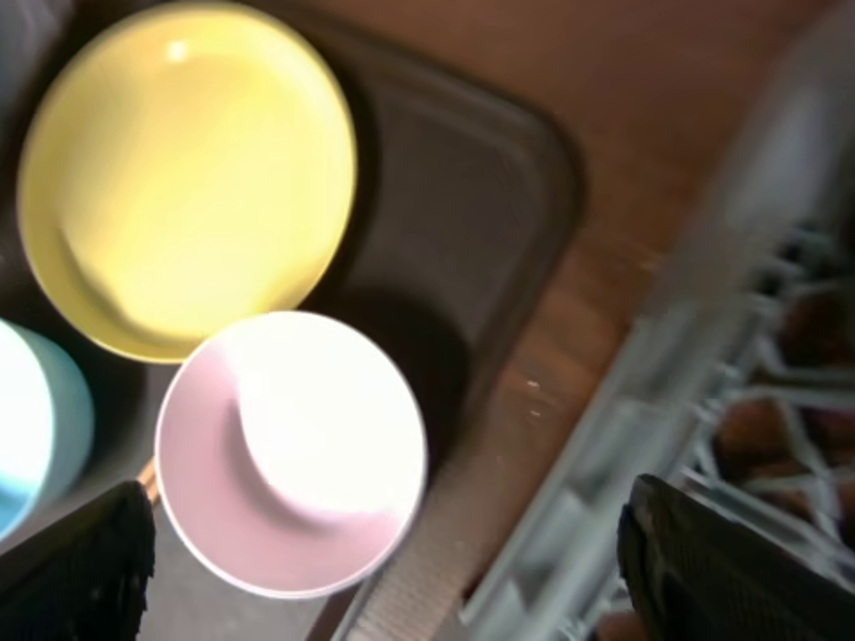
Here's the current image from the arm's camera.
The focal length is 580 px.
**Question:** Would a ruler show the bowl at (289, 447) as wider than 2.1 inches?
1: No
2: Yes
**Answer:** 2

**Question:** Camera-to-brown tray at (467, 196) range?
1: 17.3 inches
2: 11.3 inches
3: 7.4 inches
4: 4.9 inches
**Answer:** 2

